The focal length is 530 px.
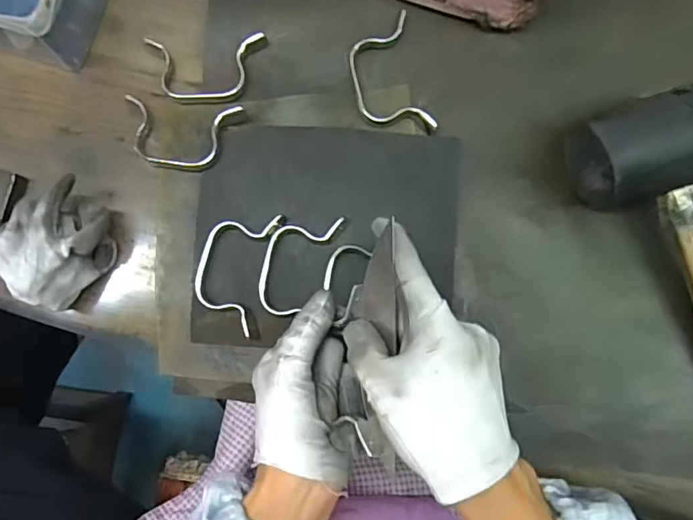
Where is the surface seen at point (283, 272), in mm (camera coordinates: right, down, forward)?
(-50, 10, 412)

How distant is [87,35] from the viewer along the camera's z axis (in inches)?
17.29

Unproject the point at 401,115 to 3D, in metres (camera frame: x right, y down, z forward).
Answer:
(0.043, -0.117, 0.446)

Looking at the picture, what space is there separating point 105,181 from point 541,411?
39.7cm

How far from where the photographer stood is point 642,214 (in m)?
0.44

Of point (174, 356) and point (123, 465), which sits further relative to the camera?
point (123, 465)

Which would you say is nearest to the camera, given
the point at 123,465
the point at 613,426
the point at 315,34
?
the point at 613,426

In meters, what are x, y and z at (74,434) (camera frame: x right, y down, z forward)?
(-0.352, 0.226, 0.642)

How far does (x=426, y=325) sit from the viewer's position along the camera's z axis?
0.28 m

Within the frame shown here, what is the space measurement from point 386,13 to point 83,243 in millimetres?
307

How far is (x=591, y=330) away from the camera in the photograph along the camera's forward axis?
0.43 m

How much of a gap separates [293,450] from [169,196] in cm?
23.7

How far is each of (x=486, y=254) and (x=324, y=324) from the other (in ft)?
0.56

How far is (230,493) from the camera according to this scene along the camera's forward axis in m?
0.31

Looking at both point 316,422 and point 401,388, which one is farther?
point 316,422

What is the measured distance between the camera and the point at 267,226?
0.41 metres

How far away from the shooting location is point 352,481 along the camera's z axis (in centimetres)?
42.7

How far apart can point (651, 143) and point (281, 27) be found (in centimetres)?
29.3

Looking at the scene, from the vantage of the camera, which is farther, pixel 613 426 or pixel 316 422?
pixel 613 426

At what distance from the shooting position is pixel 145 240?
0.43 metres

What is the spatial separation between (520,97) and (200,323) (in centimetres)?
32.0

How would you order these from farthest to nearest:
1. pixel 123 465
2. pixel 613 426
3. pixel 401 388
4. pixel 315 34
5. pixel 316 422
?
1. pixel 123 465
2. pixel 315 34
3. pixel 613 426
4. pixel 316 422
5. pixel 401 388

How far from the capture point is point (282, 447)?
307 millimetres
